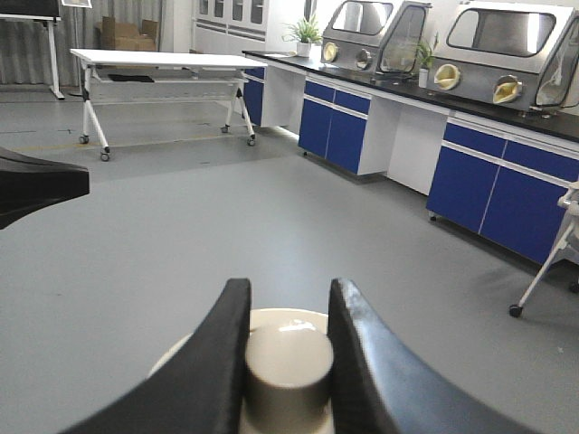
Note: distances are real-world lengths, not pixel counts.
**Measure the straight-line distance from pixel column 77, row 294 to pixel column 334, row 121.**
~232cm

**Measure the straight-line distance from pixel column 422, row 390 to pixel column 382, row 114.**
~333cm

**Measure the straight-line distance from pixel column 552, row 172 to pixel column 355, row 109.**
~146cm

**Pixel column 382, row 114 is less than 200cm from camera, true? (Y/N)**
N.

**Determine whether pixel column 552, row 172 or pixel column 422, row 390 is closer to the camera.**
Pixel column 422, row 390, I think.

